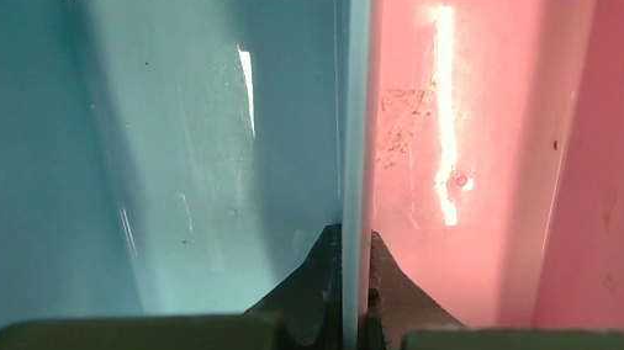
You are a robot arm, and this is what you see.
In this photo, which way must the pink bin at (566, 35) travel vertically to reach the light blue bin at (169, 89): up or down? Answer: down
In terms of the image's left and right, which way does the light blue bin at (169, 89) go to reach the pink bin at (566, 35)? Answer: right
